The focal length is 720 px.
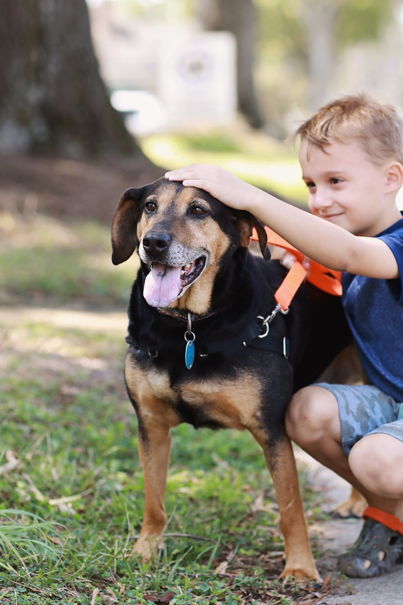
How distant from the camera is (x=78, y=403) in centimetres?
484

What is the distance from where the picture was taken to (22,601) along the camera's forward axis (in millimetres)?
2566

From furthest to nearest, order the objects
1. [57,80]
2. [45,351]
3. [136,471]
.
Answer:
[57,80] > [45,351] > [136,471]

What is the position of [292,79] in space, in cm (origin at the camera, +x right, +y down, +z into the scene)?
(836, -2043, 6600)

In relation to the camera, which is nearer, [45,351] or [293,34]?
[45,351]

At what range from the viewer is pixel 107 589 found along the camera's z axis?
9.24ft

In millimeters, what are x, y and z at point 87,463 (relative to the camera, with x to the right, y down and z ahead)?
(-655, 926, 4137)

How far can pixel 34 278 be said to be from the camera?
24.7 ft

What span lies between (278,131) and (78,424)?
2433 centimetres

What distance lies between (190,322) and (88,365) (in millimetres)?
2525

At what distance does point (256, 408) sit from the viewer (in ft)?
10.2

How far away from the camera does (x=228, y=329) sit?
3.16 meters

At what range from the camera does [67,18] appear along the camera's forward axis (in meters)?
9.85

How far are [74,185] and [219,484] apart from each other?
6.85 m

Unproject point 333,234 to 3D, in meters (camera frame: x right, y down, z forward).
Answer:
(0.52, -0.27, 2.85)

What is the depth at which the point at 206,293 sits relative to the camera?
319 centimetres

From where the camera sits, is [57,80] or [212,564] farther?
[57,80]

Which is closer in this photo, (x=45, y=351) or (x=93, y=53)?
(x=45, y=351)

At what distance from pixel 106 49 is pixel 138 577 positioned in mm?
48644

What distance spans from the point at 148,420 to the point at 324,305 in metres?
1.16

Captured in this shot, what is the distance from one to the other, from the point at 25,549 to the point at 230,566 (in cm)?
95

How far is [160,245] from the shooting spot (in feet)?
9.33

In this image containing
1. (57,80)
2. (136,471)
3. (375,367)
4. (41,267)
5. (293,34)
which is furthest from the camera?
(293,34)
